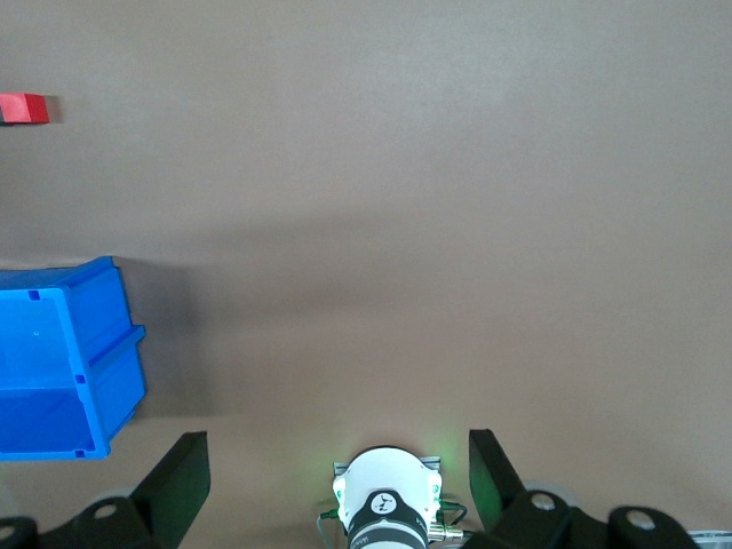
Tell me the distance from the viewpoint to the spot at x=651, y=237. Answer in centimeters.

~63.0 centimeters

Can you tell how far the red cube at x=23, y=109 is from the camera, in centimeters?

~57.5 centimeters

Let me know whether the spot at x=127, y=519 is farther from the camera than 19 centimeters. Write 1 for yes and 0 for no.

0

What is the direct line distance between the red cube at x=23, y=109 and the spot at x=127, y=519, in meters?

~0.678 meters

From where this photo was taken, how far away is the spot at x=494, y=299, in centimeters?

~66.9 centimeters

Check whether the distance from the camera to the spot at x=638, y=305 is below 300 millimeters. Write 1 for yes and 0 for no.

0

